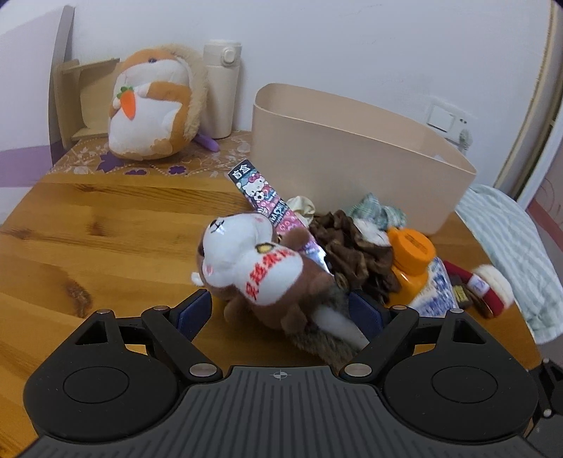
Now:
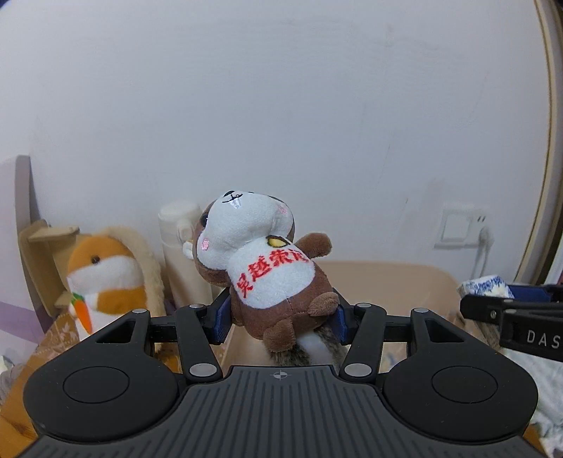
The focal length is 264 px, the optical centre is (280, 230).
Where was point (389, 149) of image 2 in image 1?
[394, 38]
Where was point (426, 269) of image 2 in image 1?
[414, 123]
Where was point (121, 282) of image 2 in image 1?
[172, 78]
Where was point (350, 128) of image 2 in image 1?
[366, 15]
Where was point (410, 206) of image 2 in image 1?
[404, 86]
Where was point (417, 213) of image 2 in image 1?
[409, 94]
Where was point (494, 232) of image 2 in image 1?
[473, 136]
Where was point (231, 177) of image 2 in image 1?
[267, 29]
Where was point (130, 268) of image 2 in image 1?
[181, 69]
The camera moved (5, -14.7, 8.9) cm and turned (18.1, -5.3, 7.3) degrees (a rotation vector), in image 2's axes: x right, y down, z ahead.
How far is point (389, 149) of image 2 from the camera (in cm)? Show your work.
Same point in image 1: (394, 38)
Lens distortion: too large to triangulate
Estimated depth ≈ 37.6 cm
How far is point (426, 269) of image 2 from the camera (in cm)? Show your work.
Same point in image 1: (414, 123)
Lens distortion: too large to triangulate
Estimated depth ≈ 32.8 cm
